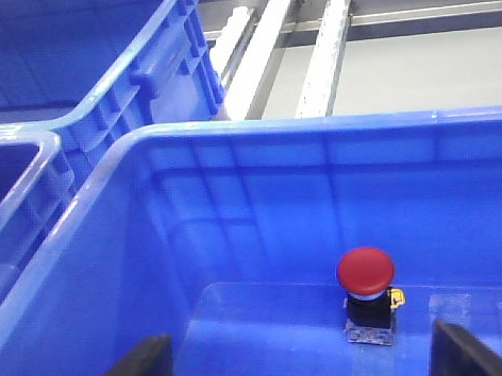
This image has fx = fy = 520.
**To drag the red button @ 365,271 toward the centre of the photo, which way should it be pulled, right or left?**
left

**If only the gripper can be moved, which way, left or right, should it go in the camera image to line up with the red button @ 365,271?**
right

